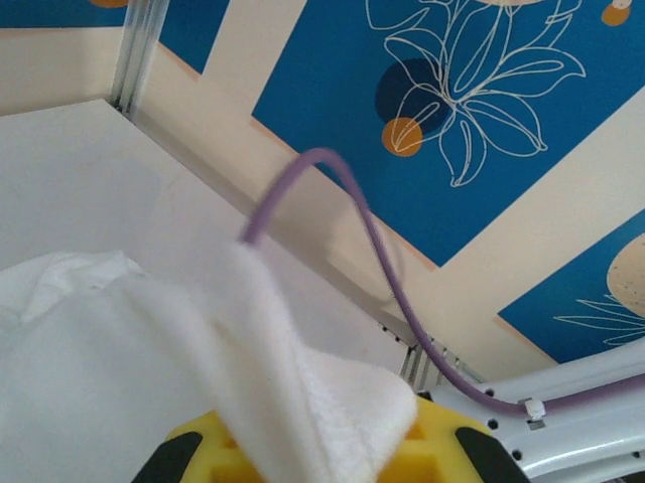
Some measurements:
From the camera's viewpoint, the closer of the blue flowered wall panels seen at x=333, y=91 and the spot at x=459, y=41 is the spot at x=459, y=41.
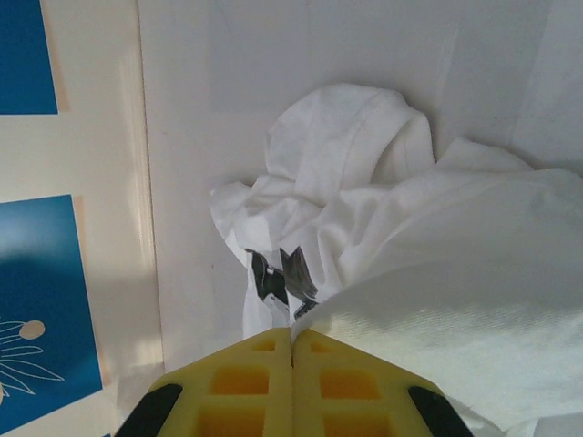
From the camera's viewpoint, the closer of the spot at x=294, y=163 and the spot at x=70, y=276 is the spot at x=294, y=163.
